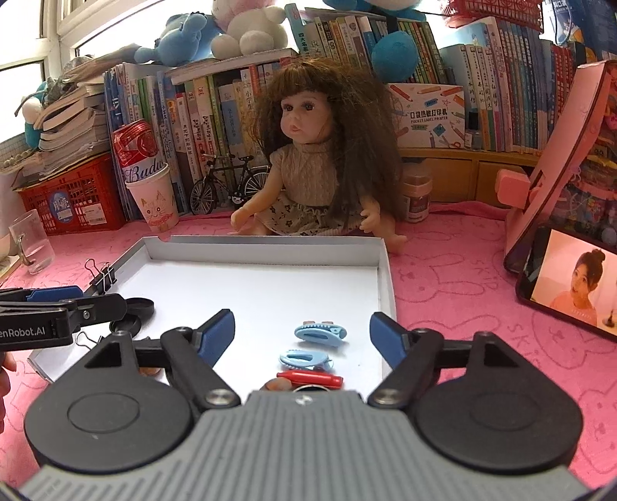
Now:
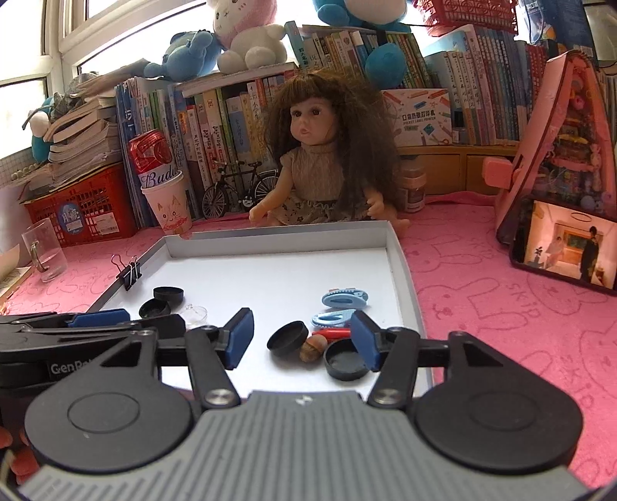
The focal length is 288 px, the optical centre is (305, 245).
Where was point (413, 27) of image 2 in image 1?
[428, 15]
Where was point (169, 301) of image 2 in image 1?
[140, 315]
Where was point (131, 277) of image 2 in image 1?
[105, 283]
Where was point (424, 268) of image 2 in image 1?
[418, 296]
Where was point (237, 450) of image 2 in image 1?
on the gripper
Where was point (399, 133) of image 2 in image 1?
[406, 132]
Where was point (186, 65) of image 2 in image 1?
[178, 49]
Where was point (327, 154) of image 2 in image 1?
[320, 154]
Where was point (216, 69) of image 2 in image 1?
[210, 54]
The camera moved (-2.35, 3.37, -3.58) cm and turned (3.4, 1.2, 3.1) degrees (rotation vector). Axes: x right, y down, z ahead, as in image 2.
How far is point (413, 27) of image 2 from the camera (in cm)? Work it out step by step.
In image 1: (428, 15)
Lens distortion: too large to triangulate
Depth: about 43.2 cm
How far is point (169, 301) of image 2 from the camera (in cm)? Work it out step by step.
In image 1: (140, 315)
Lens distortion: too large to triangulate
Depth: about 26.9 cm
